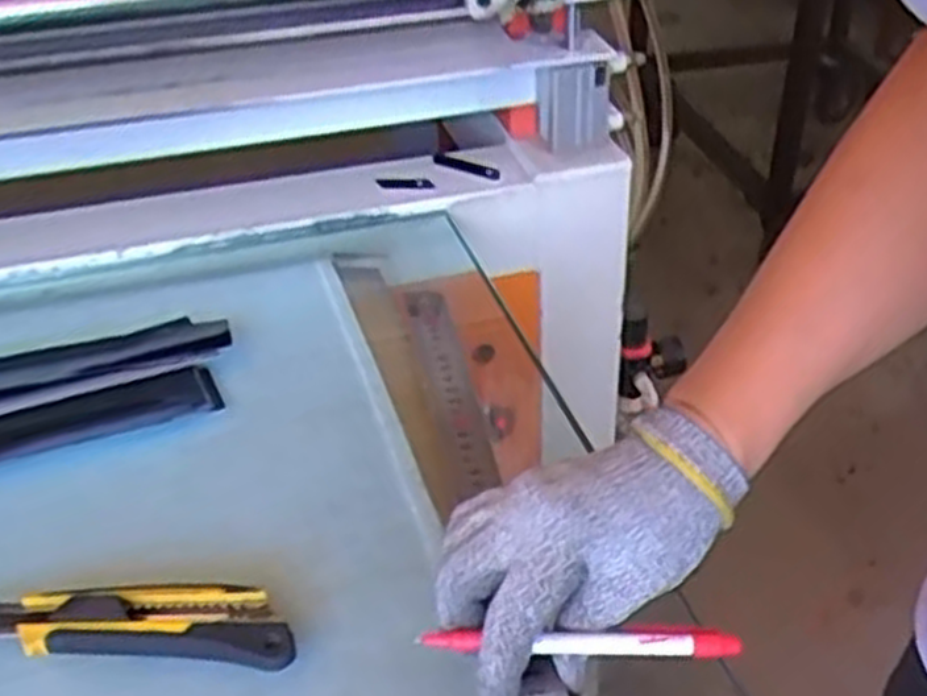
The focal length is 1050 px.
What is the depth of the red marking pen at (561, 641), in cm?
45.0
